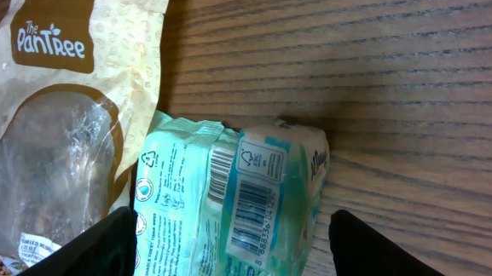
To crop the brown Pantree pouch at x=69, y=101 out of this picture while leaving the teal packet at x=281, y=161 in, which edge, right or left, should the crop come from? left
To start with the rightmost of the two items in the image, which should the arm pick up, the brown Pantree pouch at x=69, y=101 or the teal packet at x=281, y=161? the teal packet
